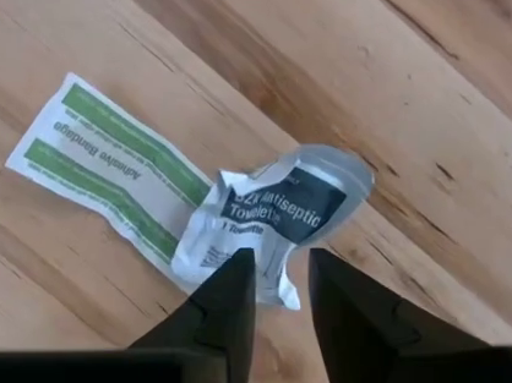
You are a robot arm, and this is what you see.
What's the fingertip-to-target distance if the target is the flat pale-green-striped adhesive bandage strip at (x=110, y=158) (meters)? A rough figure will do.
0.07 m
